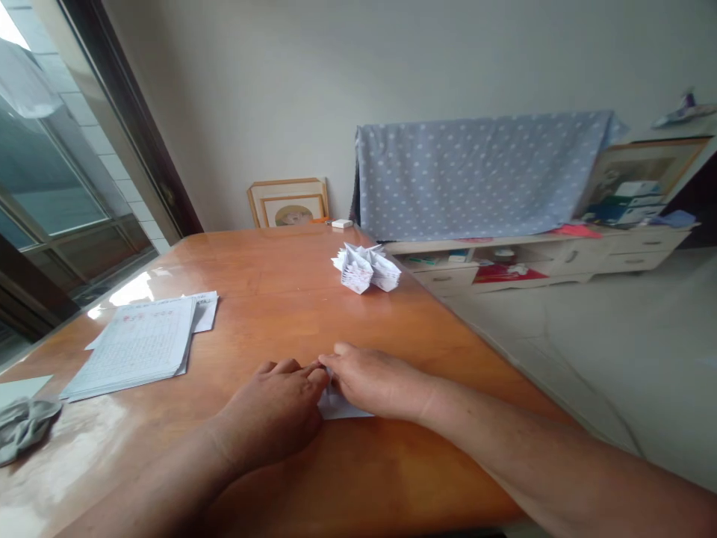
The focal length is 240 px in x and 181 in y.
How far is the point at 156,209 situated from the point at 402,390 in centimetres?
145.5

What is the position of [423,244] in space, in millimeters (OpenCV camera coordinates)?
(394, -199, 1631)

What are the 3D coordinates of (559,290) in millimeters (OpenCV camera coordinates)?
(1448, 223, 2071)

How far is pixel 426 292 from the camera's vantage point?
56.3 centimetres

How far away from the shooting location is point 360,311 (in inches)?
19.33

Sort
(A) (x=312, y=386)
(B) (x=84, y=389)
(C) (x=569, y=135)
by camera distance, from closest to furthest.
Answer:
1. (A) (x=312, y=386)
2. (B) (x=84, y=389)
3. (C) (x=569, y=135)

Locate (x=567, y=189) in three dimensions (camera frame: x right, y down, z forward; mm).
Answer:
(1210, -622, 1715)

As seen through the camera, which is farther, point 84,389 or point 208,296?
point 208,296

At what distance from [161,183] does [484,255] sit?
2.217 meters

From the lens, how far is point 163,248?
1209mm

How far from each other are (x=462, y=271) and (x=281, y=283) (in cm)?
134.5

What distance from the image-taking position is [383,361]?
275mm

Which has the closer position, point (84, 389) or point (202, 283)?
point (84, 389)

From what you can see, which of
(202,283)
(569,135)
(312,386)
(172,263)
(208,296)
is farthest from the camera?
(569,135)

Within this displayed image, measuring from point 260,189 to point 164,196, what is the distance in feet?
1.782

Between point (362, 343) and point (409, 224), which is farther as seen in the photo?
point (409, 224)

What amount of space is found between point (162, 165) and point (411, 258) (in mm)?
1550

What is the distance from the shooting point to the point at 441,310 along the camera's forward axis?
498 millimetres

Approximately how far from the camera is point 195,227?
48.73 inches

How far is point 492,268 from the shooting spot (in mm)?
2232

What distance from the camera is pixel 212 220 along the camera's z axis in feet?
4.531

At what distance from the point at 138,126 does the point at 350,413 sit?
59.08 inches

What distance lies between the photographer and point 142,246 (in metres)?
2.925
